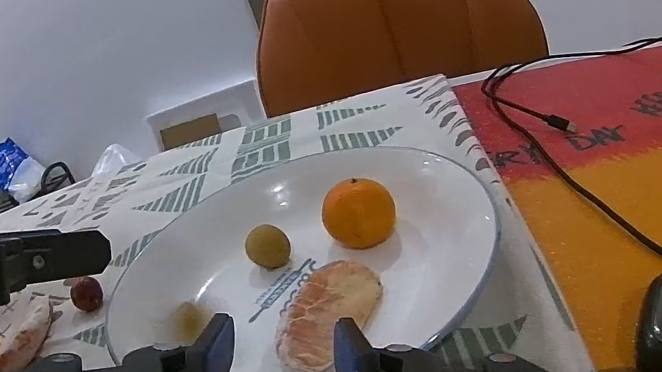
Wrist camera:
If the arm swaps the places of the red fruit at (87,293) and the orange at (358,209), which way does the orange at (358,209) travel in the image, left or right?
Left
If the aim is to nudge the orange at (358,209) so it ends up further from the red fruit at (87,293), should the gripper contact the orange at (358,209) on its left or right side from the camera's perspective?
Left
